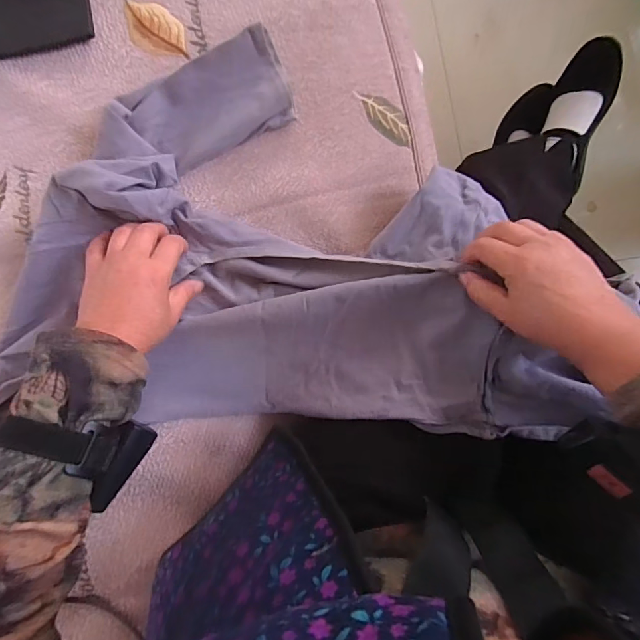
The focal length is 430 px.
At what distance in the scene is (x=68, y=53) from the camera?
1.369 ft

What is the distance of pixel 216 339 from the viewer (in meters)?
0.402

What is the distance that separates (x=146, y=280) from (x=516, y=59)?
169.9 cm

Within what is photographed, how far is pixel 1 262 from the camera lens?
1.292ft

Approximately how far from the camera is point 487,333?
36.2cm

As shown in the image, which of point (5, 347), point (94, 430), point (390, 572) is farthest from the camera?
point (5, 347)

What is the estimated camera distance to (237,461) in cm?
42.5

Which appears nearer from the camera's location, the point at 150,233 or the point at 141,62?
the point at 150,233

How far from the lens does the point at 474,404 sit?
363 mm

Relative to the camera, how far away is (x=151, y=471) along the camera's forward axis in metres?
0.407

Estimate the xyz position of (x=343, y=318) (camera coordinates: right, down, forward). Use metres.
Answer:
(0.020, -0.002, 0.388)

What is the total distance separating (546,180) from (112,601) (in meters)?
0.700

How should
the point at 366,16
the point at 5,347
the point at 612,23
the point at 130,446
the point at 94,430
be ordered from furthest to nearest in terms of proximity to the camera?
the point at 612,23 > the point at 366,16 > the point at 5,347 > the point at 130,446 > the point at 94,430

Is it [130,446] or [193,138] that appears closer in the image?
[130,446]

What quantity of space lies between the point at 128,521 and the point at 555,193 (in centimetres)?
64.8

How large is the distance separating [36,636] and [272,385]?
0.238 metres

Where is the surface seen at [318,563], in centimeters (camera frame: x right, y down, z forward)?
(-0.2, 13.9, 25.3)

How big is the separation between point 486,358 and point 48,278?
1.275ft

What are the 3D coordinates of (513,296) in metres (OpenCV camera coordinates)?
(0.138, -0.018, 0.315)

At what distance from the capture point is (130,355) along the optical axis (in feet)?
1.029

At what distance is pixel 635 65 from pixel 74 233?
142.7cm

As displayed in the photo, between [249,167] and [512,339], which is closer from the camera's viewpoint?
[512,339]

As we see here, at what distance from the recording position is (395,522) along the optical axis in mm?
327
